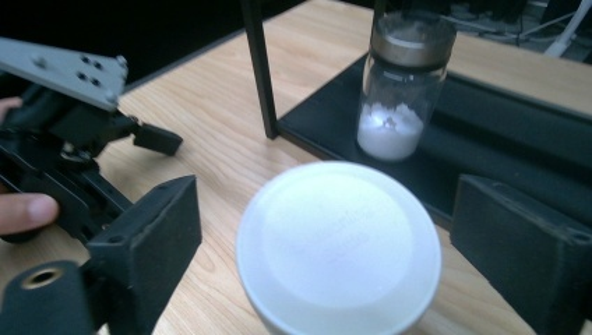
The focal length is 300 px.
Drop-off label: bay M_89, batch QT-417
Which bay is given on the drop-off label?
The label gives bay M_89.

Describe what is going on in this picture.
Two dark gripper jaws are positioned on either side of a round white object on a light wooden surface. Behind it, a clear jar with some white contents stands on a black shelf. At the left, part of a hand is next to a black and grey mechanism.

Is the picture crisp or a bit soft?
A bit soft and grainy

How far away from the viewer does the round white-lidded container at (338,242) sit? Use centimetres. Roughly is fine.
8

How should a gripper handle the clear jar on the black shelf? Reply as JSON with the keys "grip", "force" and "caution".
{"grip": "close on the sides of the jar's body", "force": "gentle but firm", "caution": "keep it upright, as it may be breakable and its contents could spill"}

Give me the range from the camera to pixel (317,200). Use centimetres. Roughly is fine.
9

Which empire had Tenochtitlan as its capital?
The Aztec Empire

